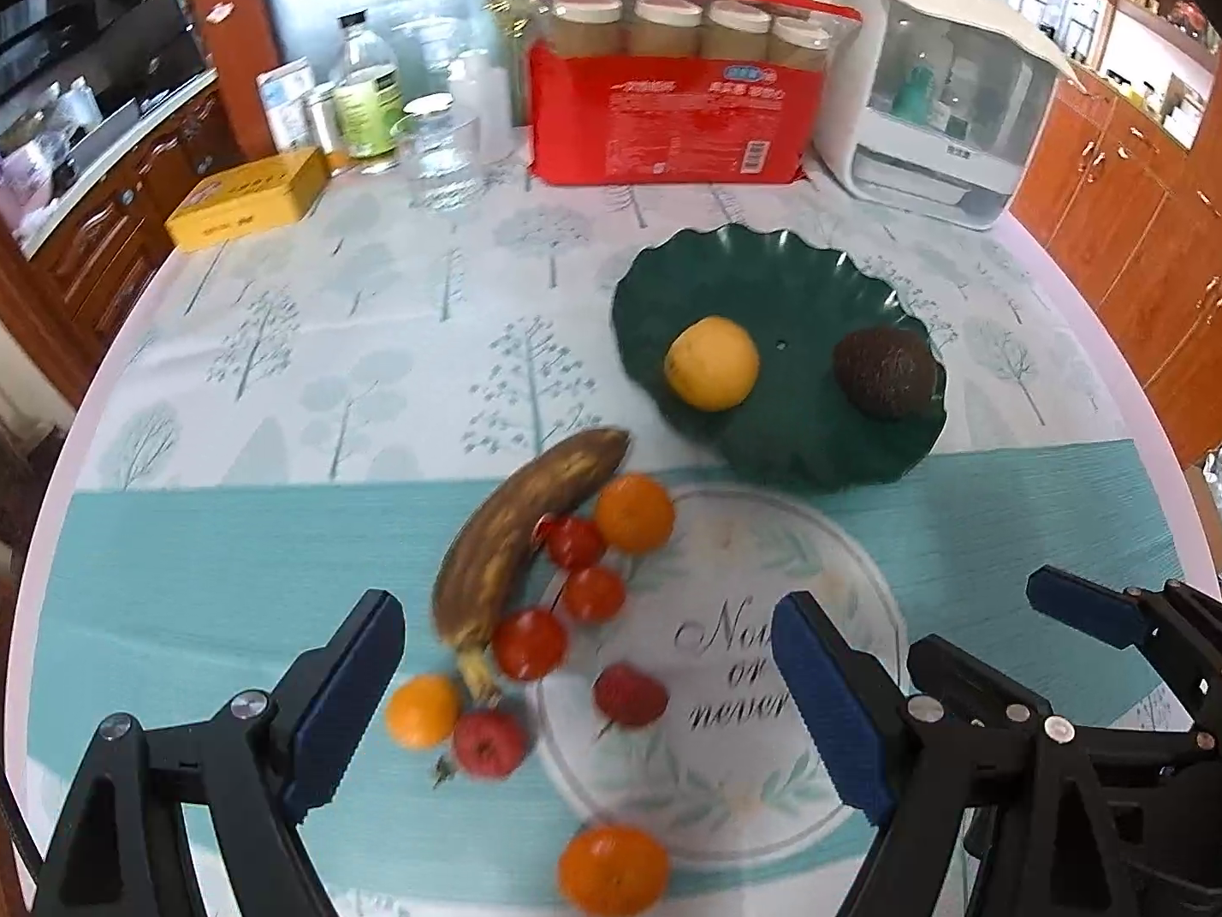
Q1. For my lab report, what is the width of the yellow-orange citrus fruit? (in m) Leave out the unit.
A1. 0.055

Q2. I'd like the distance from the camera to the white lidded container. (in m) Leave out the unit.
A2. 0.373

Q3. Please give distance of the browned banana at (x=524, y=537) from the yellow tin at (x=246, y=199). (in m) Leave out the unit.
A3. 0.479

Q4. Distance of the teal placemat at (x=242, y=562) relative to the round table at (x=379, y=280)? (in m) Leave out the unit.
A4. 0.247

